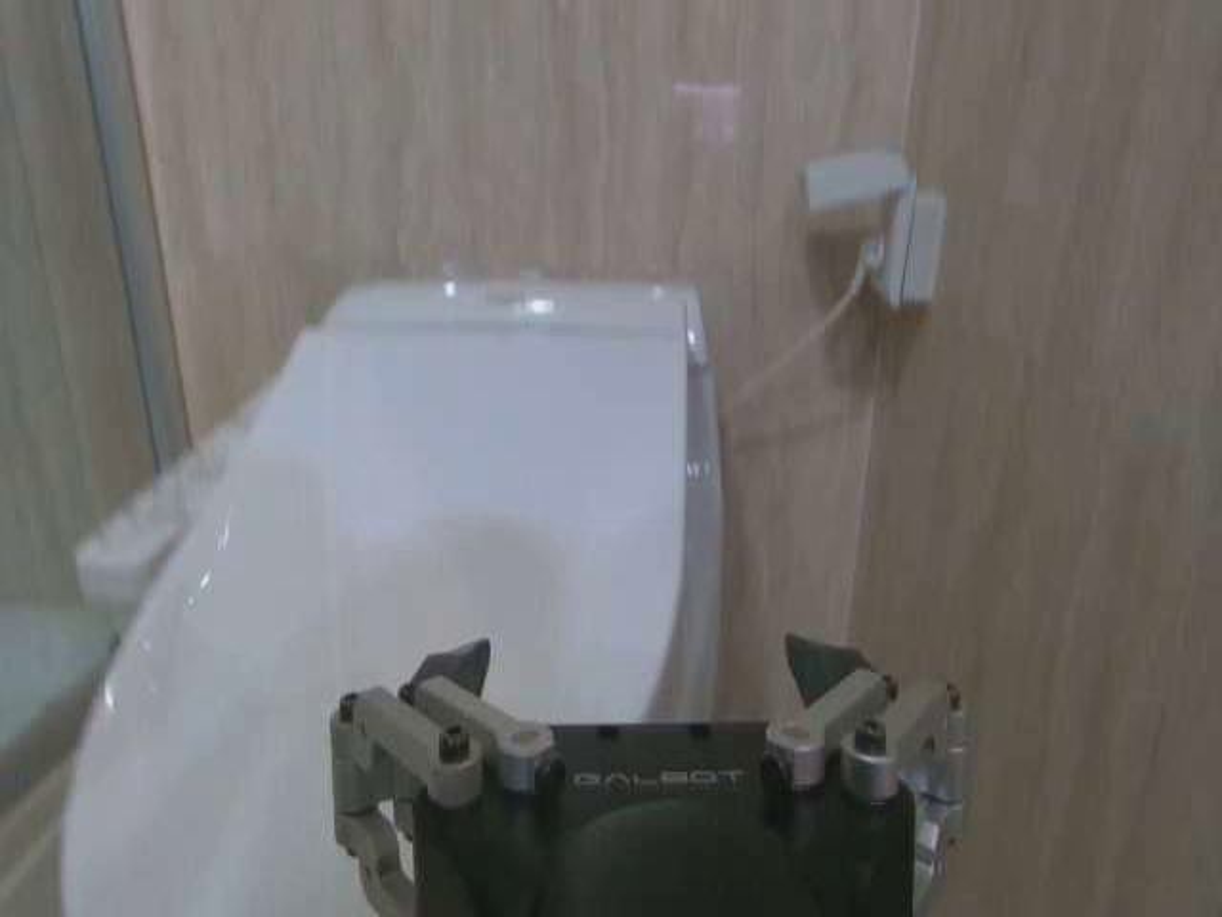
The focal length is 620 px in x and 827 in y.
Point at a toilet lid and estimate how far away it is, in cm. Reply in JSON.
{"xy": [434, 488], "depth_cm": 47.3}
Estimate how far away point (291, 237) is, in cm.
91.2
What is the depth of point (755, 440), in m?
0.930
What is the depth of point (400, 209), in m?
0.893
